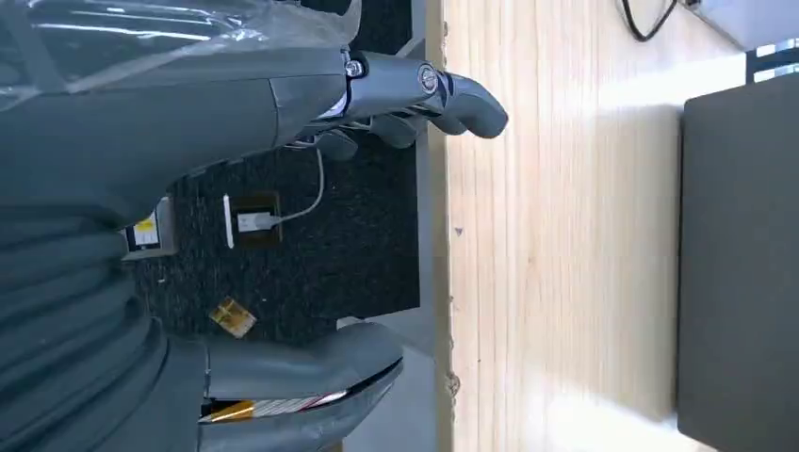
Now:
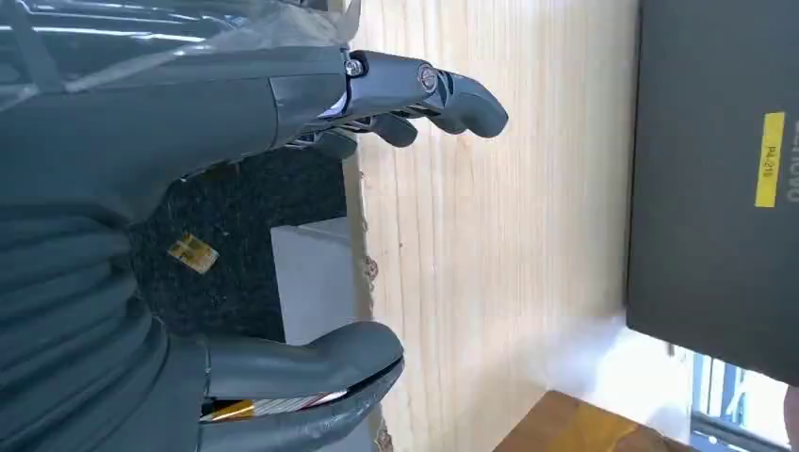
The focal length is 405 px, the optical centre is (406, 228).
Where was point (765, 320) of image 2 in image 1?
out of view
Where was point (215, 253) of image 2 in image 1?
[253, 319]
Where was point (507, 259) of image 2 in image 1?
[568, 365]
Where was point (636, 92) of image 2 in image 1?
[679, 199]
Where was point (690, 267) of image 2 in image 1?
[745, 375]
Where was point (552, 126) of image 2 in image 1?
[607, 238]
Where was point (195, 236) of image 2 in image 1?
[236, 302]
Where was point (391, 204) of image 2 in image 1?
[473, 321]
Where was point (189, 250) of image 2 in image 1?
[229, 315]
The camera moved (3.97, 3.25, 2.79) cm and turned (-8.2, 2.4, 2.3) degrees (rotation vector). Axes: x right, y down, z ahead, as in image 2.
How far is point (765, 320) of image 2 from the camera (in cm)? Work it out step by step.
Match in image 1: out of view, so can't triangulate
Estimated depth ≈ 32.3 cm
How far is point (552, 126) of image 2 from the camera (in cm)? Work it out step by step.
Match in image 1: (607, 238)
Lens distortion: small
With the camera's turn undone = (607, 238) rotated by (8.2, -2.4, -2.3) degrees = (587, 173)
Disparity in y = 173 - 126 = 47 px
Pixels from centre = 173 - 228 = -55 px
Depth = (focal length · move down - pixels from centre · move ahead) / disparity = (405 · 3.25 - (-55) · 2.79) / 47 = (1316.25 - (-153.45)) / 47 = 1469.7 / 47 = 31.3 cm
